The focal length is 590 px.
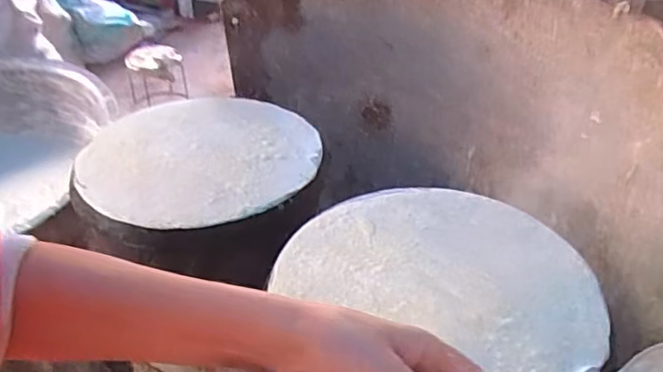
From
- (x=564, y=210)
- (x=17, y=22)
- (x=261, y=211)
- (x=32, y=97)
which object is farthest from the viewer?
(x=17, y=22)

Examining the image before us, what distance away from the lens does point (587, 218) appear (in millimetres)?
1173

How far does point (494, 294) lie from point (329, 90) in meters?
0.856

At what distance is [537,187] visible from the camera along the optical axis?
1267 mm

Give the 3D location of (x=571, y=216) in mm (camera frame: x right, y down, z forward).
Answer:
(487, 63, 1204)

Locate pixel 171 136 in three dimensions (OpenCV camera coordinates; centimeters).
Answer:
(-26.3, -8.1, 97.5)

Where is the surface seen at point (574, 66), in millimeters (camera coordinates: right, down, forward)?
(445, -219, 1088)

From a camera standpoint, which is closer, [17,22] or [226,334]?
[226,334]

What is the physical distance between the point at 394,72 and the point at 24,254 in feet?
3.632

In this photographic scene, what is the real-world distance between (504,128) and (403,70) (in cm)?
26.2

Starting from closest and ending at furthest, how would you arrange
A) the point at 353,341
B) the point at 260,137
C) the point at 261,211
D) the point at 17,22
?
the point at 353,341 < the point at 261,211 < the point at 260,137 < the point at 17,22

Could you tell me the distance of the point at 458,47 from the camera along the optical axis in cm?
127.2

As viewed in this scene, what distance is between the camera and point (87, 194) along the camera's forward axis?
840 mm

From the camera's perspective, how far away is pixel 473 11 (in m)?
1.208

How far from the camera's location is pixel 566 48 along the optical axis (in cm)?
108.4

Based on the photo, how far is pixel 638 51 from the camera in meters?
0.970

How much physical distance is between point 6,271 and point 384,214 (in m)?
0.513

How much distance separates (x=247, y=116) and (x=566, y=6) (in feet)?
1.940

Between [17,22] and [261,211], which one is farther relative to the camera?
[17,22]

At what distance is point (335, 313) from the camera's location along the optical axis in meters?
0.343

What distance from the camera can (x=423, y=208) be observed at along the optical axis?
0.793 m

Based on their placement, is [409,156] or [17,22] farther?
[17,22]

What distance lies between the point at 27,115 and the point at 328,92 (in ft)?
2.276
